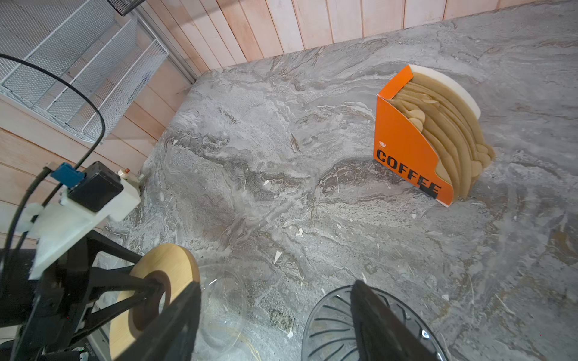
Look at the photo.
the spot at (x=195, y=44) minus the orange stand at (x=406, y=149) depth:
439 mm
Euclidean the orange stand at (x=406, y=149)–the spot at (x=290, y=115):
262 mm
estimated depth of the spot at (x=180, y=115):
693 mm
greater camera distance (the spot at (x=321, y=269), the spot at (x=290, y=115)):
the spot at (x=290, y=115)
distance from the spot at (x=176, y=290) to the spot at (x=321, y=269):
183 mm
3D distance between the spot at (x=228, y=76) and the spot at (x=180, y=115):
207 mm
